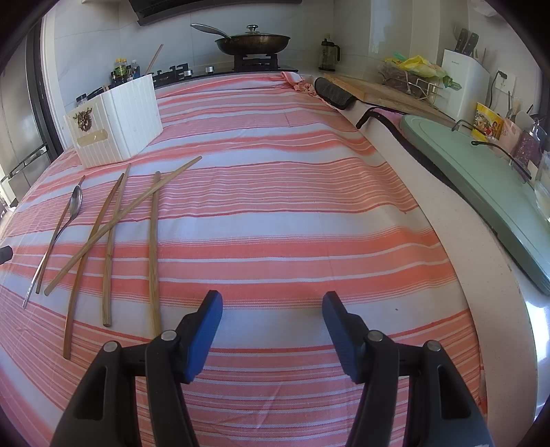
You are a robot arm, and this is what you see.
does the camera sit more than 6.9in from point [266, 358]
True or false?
False
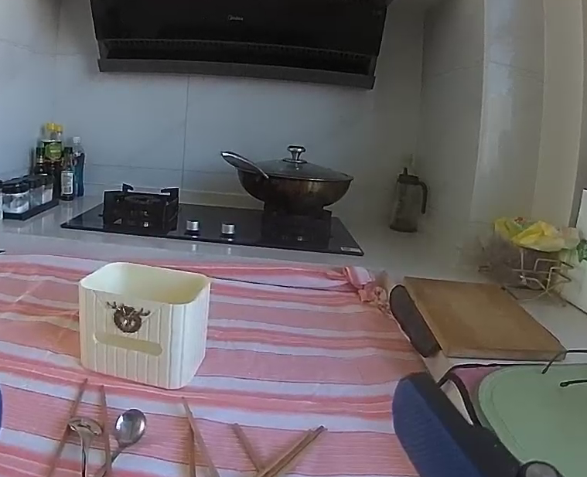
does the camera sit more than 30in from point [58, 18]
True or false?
True
